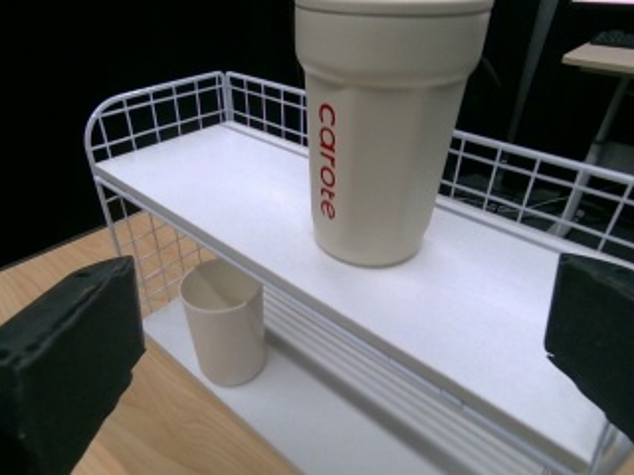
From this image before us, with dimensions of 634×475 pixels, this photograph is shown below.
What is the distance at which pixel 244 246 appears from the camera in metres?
0.261

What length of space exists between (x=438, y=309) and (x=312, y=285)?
0.217 ft

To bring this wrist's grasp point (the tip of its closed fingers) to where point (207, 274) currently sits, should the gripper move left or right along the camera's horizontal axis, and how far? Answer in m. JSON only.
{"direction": "left", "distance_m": 0.107}

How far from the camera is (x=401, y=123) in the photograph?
0.190 meters

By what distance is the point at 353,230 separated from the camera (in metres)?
0.229

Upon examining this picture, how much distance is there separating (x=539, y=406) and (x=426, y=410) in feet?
0.747

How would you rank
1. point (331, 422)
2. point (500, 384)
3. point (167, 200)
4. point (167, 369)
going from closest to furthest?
point (500, 384) < point (167, 200) < point (331, 422) < point (167, 369)

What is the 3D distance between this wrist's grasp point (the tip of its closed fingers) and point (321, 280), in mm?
125

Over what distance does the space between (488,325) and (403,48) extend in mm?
133

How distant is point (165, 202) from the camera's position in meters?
0.305

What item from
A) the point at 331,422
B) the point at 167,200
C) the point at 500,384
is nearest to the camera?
the point at 500,384

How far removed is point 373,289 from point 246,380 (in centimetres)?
22.3

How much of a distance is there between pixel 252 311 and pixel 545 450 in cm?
24.3

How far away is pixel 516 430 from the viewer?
6.70 inches

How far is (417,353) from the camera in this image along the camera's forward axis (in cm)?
19.5

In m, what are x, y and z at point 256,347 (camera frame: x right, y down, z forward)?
(-0.055, 0.100, 0.390)

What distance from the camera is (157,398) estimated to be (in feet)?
1.330

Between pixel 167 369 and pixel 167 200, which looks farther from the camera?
pixel 167 369

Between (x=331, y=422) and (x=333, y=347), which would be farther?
(x=333, y=347)

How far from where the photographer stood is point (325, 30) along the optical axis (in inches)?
6.86

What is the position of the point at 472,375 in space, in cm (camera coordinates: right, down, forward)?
(6.6, 5.9, 18.6)

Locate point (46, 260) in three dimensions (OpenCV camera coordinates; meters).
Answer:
(-0.371, 0.031, 0.576)

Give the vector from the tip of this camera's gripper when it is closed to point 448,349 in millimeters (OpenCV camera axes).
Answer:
(54, 45, 85)

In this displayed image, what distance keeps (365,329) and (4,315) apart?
0.481 metres

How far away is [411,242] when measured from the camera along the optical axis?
0.241 m

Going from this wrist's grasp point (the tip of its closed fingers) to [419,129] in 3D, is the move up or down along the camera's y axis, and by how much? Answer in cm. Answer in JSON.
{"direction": "up", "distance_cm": 5.5}

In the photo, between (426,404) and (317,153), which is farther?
(426,404)
